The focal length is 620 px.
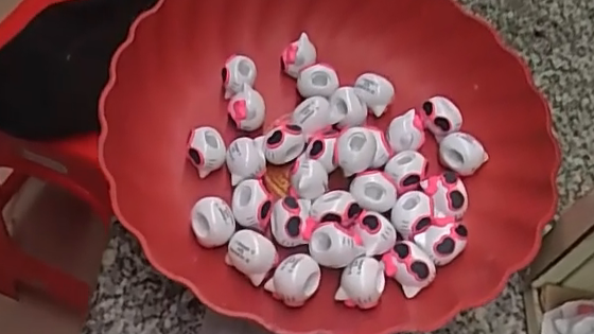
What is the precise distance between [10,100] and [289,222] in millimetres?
504

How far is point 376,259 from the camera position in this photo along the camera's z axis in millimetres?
326

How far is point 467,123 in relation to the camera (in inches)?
15.50

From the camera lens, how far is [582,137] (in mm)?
425

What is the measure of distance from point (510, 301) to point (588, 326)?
47mm

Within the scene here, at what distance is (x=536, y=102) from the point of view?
366mm

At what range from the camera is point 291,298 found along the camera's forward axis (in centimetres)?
30.8

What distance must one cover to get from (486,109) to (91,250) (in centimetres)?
93.4

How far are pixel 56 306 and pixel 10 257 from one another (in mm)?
124

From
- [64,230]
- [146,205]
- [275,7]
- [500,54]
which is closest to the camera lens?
[146,205]

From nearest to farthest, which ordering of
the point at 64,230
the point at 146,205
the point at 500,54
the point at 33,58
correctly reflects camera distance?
the point at 146,205, the point at 500,54, the point at 33,58, the point at 64,230

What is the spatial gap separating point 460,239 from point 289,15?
205 millimetres

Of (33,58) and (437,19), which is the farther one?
(33,58)

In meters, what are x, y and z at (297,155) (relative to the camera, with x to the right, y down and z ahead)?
(0.000, -0.007, 0.363)

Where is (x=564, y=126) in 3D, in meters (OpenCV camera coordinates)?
(0.183, -0.028, 0.428)

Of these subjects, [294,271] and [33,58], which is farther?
[33,58]

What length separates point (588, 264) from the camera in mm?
307

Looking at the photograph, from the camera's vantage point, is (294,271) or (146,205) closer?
(294,271)

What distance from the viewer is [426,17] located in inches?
16.01

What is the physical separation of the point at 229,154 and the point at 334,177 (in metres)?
0.065

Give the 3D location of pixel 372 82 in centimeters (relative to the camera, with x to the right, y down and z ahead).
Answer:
(4.8, -5.4, 39.3)

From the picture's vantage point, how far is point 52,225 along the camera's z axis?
114.2cm

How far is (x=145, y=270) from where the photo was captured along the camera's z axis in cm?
32.3
